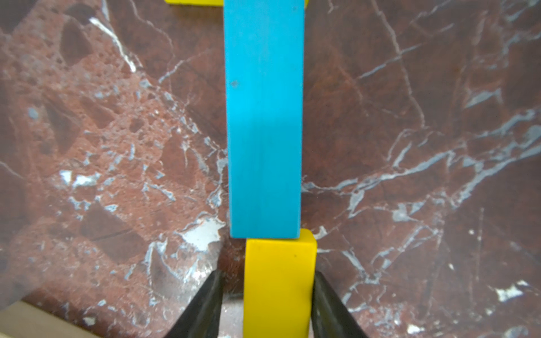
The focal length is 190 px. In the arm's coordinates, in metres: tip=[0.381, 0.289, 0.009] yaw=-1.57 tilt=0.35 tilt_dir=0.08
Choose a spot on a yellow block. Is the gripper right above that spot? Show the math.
Yellow block: at (280, 261)
Spot straight below the gripper: (266, 278)
Gap right in the picture ≈ 0.006 m
Gap up in the picture ≈ 0.016 m
Picture right, in the arm's axes = (cos(yaw), sin(yaw)) = (cos(-1.57), sin(-1.57)) = (0.001, -1.000)
Picture up, in the arm's axes = (-sin(yaw), cos(yaw)) = (1.000, 0.001)
Move = gap right × picture right + gap up × picture up = 0.006 × (0.001, -1.000) + 0.016 × (1.000, 0.001) = (0.016, -0.006) m
Target = tip + move = (0.381, 0.289) + (0.016, -0.006) = (0.397, 0.283) m
Length of the move = √(0.016² + (-0.006)²) = 0.017 m
Lined up (within 0.02 m)? 0.017 < 0.02, so yes
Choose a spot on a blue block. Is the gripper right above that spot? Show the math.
Blue block: at (263, 25)
Spot straight below the gripper: (266, 278)
Gap right in the picture ≈ -0.001 m
Gap up in the picture ≈ 0.101 m
Picture right, in the arm's axes = (cos(yaw), sin(yaw)) = (cos(-1.57), sin(-1.57)) = (0.001, -1.000)
Picture up, in the arm's axes = (-sin(yaw), cos(yaw)) = (1.000, 0.001)
Move = gap right × picture right + gap up × picture up = -0.001 × (0.001, -1.000) + 0.101 × (1.000, 0.001) = (0.101, 0.001) m
Target = tip + move = (0.381, 0.289) + (0.101, 0.001) = (0.482, 0.290) m
Length of the move = √(0.101² + 0.001²) = 0.101 m
Lined up (within 0.02 m)? 0.101 ≥ 0.02, so no
